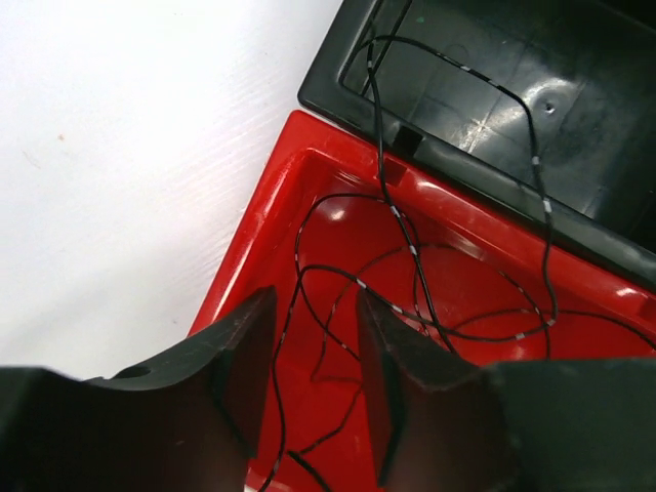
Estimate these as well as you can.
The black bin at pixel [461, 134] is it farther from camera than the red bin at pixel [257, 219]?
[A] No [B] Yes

B

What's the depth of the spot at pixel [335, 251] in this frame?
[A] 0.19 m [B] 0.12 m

A

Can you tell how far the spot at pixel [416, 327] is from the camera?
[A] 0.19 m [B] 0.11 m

A

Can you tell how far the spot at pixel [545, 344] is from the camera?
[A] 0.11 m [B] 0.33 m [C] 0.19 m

C

